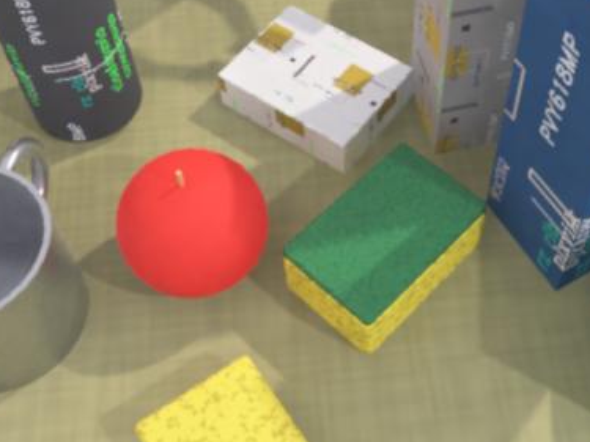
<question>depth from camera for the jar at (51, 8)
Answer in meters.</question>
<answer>0.470 m</answer>
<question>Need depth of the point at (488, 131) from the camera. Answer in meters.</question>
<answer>0.539 m</answer>
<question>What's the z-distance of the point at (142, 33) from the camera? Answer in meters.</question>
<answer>0.615 m</answer>
